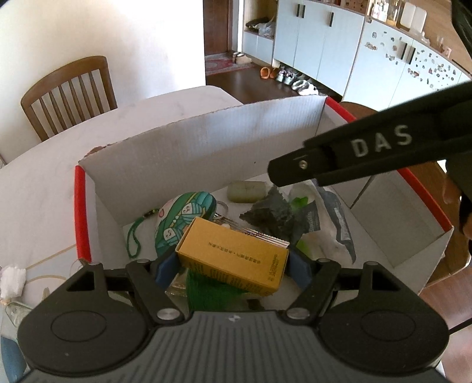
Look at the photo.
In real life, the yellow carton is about 7.1 centimetres long.
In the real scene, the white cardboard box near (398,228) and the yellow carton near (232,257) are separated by 18.6 centimetres, point to point.
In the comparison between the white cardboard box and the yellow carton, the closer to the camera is the yellow carton.
